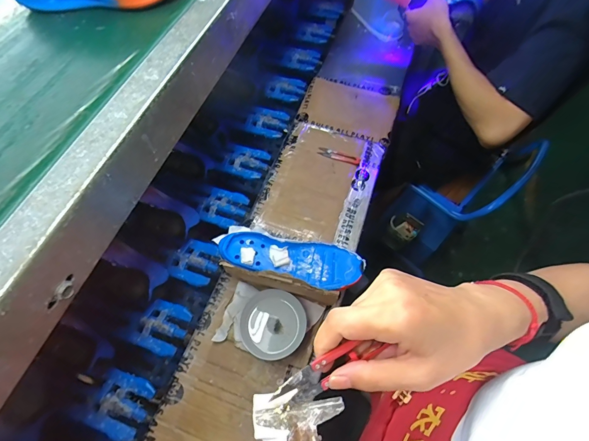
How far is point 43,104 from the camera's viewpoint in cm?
32.4

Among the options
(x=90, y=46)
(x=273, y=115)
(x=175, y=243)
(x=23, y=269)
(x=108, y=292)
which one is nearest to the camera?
(x=23, y=269)

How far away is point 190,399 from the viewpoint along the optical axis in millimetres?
535

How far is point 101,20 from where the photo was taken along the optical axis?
0.399 m

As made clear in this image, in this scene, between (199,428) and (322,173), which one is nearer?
(199,428)

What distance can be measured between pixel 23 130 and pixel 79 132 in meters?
0.053

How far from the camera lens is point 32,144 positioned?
303mm

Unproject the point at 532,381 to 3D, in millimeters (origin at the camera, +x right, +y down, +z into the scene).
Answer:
(161, 110, 219)

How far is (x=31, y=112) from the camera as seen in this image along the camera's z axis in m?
0.319

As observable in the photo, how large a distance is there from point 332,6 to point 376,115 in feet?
1.867

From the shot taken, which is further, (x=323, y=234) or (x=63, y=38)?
(x=323, y=234)

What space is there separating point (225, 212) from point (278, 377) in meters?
0.366

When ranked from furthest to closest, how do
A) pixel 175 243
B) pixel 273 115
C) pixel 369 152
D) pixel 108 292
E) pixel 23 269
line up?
pixel 273 115, pixel 369 152, pixel 175 243, pixel 108 292, pixel 23 269

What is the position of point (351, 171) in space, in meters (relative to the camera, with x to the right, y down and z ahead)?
(0.134, -0.114, 0.754)

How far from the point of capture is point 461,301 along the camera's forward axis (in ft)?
0.750

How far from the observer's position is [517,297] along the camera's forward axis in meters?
0.253

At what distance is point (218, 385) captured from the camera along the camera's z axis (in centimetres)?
54.6

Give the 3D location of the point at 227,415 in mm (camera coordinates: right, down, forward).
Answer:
(-110, 318, 526)

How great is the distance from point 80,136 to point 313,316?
441mm

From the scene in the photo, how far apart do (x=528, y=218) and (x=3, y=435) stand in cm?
192.5

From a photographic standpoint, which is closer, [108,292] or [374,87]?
[108,292]

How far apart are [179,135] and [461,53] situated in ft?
1.908

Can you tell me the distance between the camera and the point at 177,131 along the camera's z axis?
1.309ft
